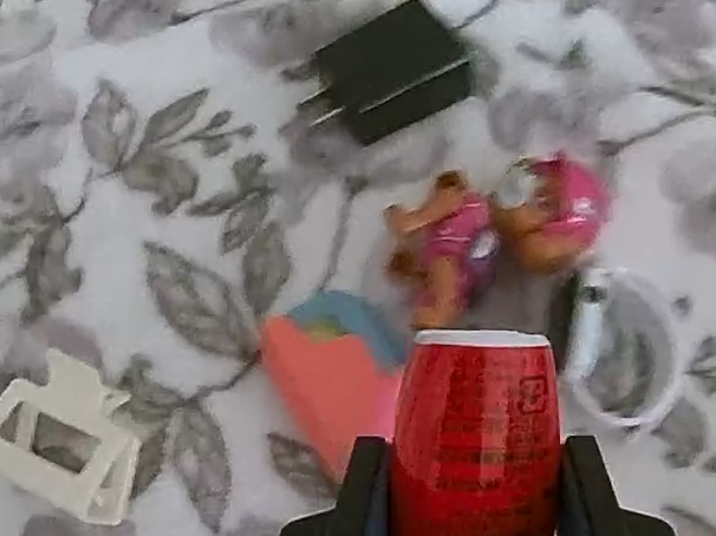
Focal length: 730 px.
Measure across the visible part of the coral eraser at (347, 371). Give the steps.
Real span ≈ 4.8 cm
Edges: (286, 408), (407, 335)
Span in the image = √((407 - 286)² + (408 - 335)²) = 141 px
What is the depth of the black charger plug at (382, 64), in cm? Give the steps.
Real span ≈ 4.6 cm
Edges: (360, 25), (416, 124)
Span in the image = √((416 - 360)² + (124 - 25)²) = 114 px
Distance = focal length × real span / span in the image = 730 × 4.6 / 114 = 29.5 cm
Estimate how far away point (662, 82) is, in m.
0.307
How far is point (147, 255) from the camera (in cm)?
25.9
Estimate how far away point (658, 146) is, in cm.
28.9
